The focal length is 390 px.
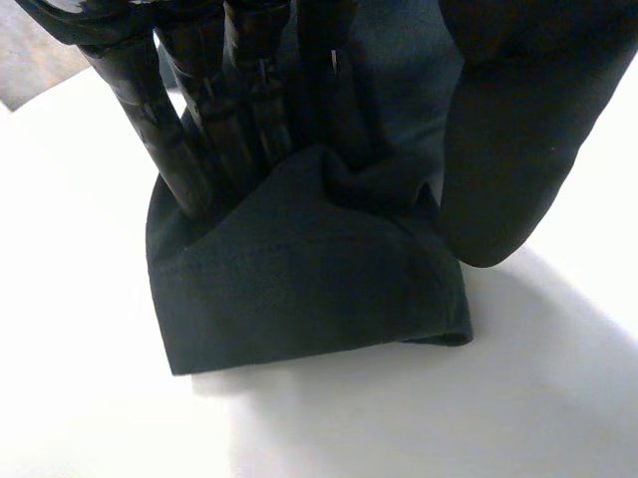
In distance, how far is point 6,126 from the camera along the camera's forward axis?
24.19 inches

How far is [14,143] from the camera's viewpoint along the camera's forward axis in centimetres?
57.2

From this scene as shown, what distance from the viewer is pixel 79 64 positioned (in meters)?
0.653

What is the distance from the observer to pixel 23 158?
0.547 meters

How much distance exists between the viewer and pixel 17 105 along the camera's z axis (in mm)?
660

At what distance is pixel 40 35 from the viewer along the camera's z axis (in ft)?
2.020
